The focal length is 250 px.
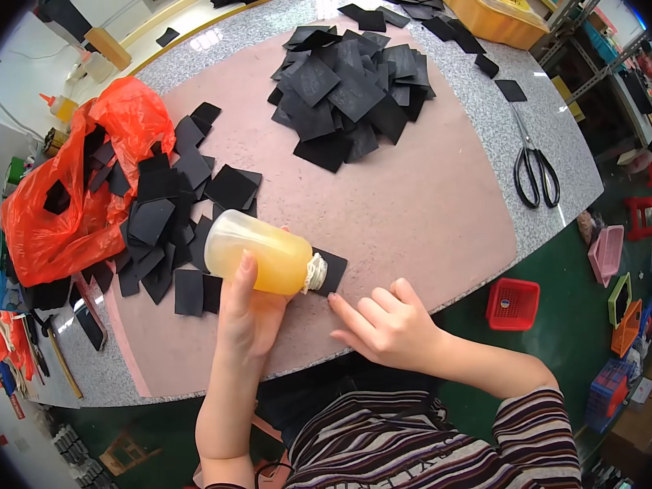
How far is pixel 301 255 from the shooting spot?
220 millimetres

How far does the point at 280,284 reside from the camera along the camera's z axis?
0.722ft

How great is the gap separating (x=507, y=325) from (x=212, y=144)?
1.254 m

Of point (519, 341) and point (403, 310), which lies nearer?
point (403, 310)

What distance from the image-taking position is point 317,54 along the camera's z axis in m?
0.258

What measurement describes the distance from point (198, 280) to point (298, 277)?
0.556 ft

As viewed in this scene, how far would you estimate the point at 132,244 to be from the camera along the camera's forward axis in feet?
0.934

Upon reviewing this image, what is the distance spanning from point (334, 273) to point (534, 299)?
120.5cm

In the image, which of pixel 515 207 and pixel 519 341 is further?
pixel 519 341

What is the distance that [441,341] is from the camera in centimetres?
25.3

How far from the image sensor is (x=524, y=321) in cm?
88.8

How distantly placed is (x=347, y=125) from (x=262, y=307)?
0.241 m

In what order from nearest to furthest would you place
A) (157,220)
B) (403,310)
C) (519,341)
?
(403,310), (157,220), (519,341)

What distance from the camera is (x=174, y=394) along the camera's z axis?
30.3 centimetres

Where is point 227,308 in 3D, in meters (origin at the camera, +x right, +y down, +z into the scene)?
(-0.093, 0.060, 0.217)

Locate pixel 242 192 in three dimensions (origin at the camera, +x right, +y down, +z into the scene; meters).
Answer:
(-0.109, -0.069, 0.309)

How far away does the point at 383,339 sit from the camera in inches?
9.47

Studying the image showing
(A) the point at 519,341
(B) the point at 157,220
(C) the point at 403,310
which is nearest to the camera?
(C) the point at 403,310

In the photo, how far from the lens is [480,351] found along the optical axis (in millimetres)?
251

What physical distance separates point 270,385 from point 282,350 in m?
0.220

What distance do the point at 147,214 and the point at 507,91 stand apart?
634 millimetres

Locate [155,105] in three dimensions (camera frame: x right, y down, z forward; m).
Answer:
(-0.267, -0.217, 0.276)
